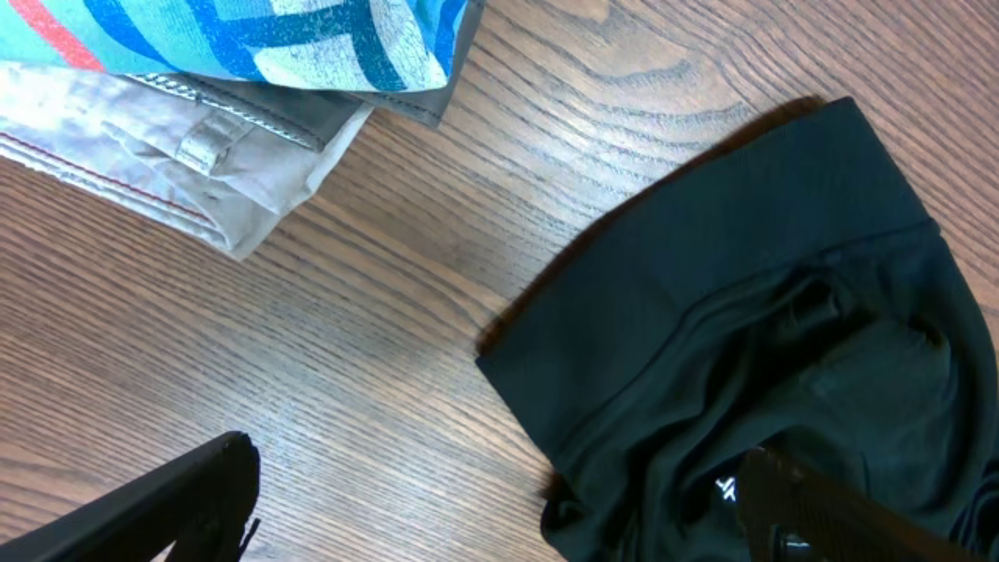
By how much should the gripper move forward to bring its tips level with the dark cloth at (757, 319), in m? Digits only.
0.114
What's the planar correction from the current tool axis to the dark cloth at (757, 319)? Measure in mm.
right 109 / down 36
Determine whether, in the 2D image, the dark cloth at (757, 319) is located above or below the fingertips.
above
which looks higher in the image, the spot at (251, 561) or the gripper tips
the gripper tips
